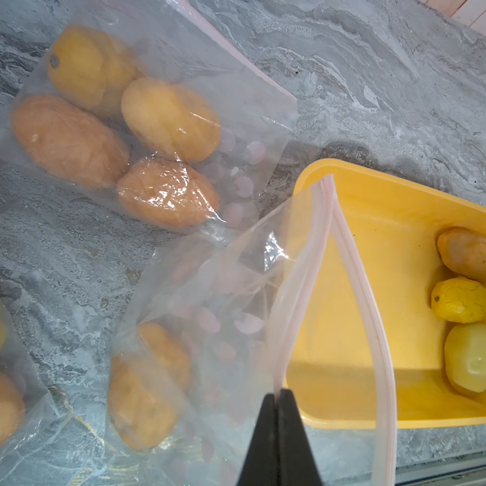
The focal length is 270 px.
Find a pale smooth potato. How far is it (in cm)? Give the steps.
Pixel: (65, 139)
Edges: (51, 174), (84, 111)
Size in pixels = sqrt((84 - 51)**2 + (174 - 111)**2) = 71 px
True size ~ 5.6 cm
Distance = focal length * true size / size in pixels = 270 * 5.6 / 71 = 21.3 cm
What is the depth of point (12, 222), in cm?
24.2
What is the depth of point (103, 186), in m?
0.23
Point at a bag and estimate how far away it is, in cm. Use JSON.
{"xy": [146, 118], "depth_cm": 22.1}
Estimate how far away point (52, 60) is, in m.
0.21
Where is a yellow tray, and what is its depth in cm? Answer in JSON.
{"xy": [397, 213], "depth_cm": 37.8}
